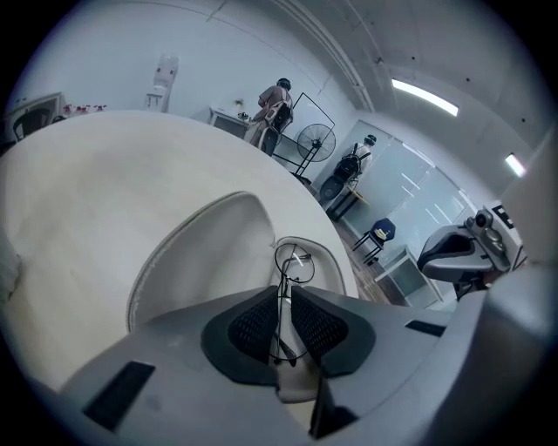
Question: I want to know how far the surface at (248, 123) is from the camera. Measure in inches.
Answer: roughly 66.3 in

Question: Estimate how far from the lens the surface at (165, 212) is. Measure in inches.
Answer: roughly 5.1 in

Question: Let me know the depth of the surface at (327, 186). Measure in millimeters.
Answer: roughly 2080 mm

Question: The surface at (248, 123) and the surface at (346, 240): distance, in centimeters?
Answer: roughly 258.7 cm

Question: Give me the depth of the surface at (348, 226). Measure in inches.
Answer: roughly 119.7 in

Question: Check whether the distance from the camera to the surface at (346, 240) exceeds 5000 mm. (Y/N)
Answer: N

